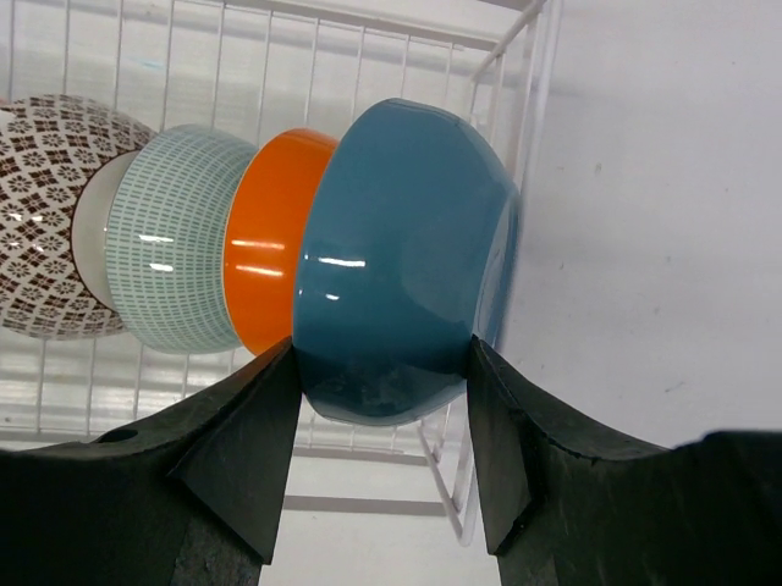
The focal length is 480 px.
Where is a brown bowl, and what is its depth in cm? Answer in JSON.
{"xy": [49, 208], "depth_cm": 18.1}
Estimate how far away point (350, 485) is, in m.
0.35
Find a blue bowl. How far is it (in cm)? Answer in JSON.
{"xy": [403, 243], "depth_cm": 12.5}
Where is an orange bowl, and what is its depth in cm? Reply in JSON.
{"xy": [264, 243], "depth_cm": 19.1}
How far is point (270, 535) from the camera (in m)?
0.11
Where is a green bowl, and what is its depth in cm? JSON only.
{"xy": [165, 243], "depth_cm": 18.6}
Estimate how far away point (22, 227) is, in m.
0.18
